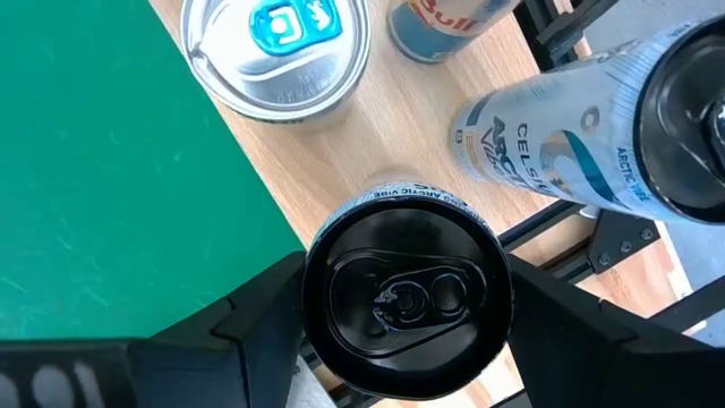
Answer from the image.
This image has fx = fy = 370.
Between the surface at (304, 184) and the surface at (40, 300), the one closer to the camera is the surface at (304, 184).
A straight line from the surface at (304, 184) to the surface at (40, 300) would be 230 mm long.
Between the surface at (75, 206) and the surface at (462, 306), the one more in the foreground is the surface at (462, 306).
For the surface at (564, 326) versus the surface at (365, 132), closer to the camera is the surface at (564, 326).
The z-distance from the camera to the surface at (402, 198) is 88 mm.
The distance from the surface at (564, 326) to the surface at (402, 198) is 43 mm.
